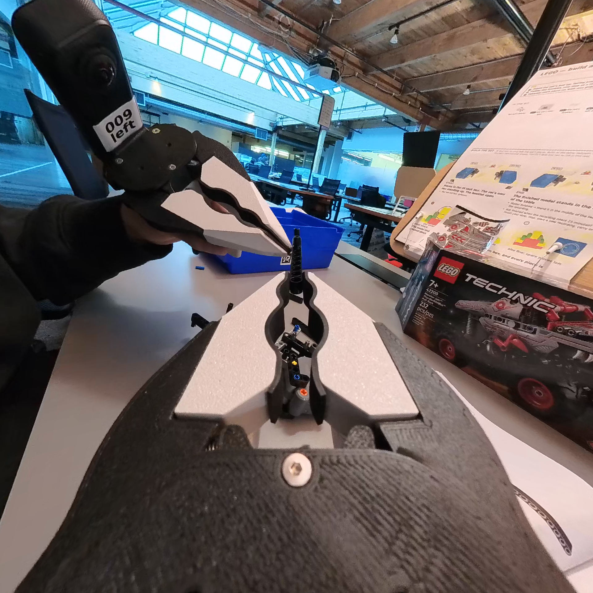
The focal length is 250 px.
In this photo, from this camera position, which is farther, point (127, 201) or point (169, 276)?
point (169, 276)

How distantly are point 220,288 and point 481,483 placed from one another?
1.313ft

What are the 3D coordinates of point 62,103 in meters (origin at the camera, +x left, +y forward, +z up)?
(0.144, 0.153, 0.119)

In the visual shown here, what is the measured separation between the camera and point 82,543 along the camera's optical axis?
0.041 meters

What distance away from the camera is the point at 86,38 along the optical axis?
0.433 feet

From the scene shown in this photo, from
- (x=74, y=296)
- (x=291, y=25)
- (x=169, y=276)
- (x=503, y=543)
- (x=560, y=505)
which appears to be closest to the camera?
(x=503, y=543)

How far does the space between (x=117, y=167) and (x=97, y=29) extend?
8.1 centimetres

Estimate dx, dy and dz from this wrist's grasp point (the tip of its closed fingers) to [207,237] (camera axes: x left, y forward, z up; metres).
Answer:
(0.068, 0.037, 0.030)

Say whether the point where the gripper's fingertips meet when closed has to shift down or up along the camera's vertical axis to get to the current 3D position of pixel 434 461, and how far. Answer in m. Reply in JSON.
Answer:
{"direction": "down", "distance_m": 0.051}

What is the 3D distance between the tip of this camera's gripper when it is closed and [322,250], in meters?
0.443

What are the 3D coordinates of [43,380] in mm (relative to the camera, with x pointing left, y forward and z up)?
(214, 210, -71)

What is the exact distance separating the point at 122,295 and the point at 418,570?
15.47 inches

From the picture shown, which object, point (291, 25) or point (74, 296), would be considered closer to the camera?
point (74, 296)

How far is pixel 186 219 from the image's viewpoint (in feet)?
0.615

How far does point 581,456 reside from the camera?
0.802 feet

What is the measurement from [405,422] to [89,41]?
230mm

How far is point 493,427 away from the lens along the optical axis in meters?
0.246

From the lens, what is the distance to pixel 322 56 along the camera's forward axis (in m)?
4.366

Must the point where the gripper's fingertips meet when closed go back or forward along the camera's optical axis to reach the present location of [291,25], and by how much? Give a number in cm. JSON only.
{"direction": "forward", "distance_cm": 398.8}

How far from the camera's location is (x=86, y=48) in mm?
134

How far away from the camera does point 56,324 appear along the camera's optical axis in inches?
11.16

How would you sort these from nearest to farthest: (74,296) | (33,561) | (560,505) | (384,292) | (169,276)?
(33,561) < (560,505) < (74,296) < (169,276) < (384,292)

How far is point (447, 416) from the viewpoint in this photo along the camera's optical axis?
0.207 feet

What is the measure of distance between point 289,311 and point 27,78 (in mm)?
6629

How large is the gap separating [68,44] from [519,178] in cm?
59.0

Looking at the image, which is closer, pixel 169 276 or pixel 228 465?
pixel 228 465

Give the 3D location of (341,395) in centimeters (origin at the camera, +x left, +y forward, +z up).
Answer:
(-1.2, 6.8, -2.7)
